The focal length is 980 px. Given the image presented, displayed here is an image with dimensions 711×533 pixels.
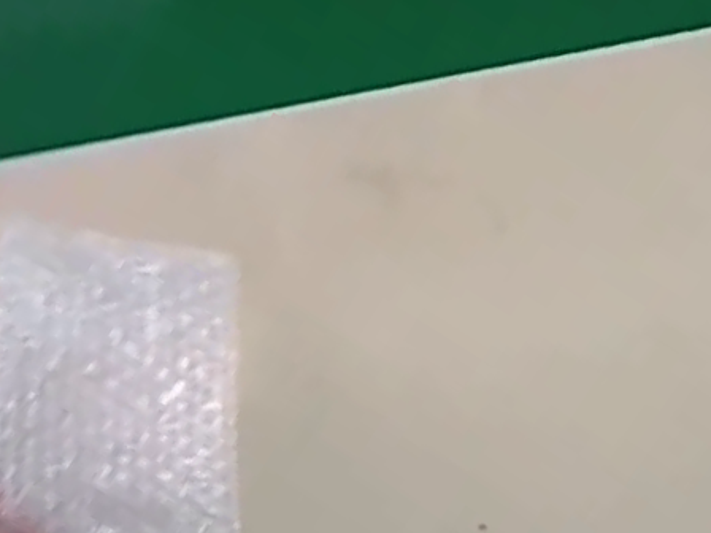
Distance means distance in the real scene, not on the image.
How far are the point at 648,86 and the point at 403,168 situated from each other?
15.5 cm

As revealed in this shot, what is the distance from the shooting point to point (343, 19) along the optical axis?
0.674 metres

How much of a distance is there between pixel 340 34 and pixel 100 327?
0.315 meters

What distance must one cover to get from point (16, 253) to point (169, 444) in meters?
0.114

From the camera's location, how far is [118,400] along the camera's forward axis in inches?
17.68

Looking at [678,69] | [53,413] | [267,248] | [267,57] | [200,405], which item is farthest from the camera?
[267,57]

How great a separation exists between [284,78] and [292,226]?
184 millimetres

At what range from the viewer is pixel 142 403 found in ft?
1.495

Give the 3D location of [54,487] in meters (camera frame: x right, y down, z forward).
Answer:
(-0.132, 0.097, 0.418)

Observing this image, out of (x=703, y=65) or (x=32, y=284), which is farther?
(x=703, y=65)

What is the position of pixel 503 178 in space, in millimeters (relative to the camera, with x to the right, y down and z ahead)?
(81, -48, 547)

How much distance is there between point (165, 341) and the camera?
469 millimetres

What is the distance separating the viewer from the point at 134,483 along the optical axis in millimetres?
442

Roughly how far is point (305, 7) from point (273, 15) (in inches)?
0.86

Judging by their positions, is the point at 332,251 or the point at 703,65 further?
the point at 703,65

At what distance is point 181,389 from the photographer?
1.539ft

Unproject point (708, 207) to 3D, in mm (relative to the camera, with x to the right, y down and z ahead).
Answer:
(197, -33, 560)

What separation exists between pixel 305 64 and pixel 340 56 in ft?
0.086

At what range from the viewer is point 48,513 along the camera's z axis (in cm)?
41.1

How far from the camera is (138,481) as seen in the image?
44.4 cm

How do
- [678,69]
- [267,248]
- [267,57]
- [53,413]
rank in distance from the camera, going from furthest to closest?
[267,57] > [678,69] > [267,248] > [53,413]

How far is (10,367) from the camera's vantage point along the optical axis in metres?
0.415
